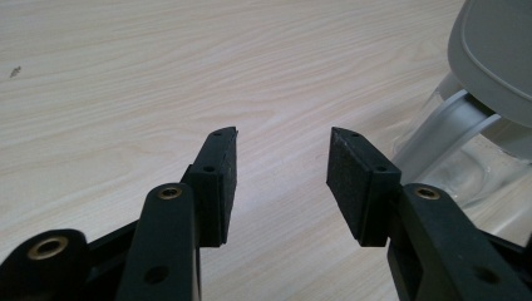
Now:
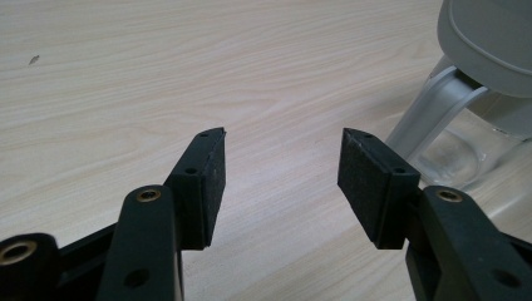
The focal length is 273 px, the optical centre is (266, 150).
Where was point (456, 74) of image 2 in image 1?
[467, 98]
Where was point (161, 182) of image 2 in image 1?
hidden
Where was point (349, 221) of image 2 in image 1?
[352, 245]
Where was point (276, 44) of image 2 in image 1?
[272, 48]
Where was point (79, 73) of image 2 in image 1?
[65, 86]
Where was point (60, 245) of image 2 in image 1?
hidden
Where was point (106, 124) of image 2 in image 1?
[96, 144]
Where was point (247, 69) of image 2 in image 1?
[243, 78]
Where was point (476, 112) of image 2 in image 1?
[485, 135]
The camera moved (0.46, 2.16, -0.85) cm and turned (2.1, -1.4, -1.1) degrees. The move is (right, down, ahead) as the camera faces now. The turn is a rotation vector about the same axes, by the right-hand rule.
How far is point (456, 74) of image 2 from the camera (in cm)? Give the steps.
Match in image 1: (467, 98)
Lens distortion: small
Without the rotation = (467, 98) rotated by (-2.1, 1.4, 1.1) degrees = (477, 111)
Shift in y = 111 − 74 = 37 px
Pixels from centre = 111 − 150 = -39 px
Depth = (focal length × move down − pixels from centre × move ahead) / shift = (273 × 2.16 − (-39) × (-0.85)) / 37 = (589.68 − 33.15) / 37 = 556.53 / 37 = 15.0 cm
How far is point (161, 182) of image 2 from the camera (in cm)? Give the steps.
Match in image 1: hidden, so can't triangulate
Depth ≈ 19.0 cm
